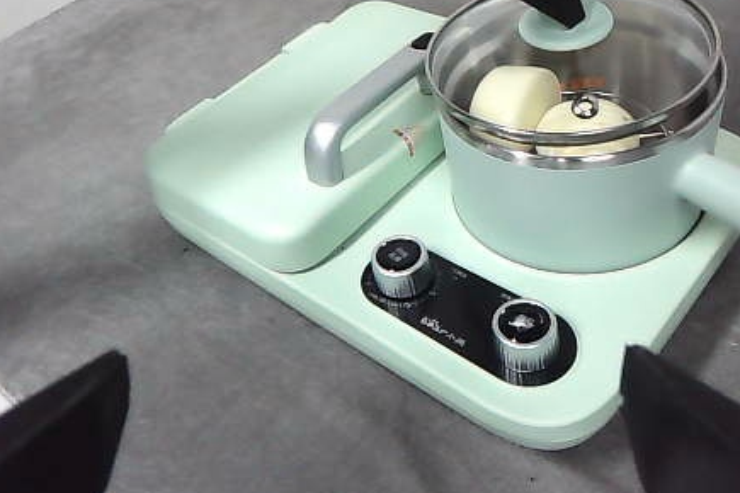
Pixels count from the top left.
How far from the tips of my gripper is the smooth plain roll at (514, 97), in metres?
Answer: about 0.351 m
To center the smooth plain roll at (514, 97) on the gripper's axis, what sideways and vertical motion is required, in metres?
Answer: right: 0.083 m / down: 0.041 m
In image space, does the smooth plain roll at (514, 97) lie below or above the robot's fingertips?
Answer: above
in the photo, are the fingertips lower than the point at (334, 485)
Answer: no
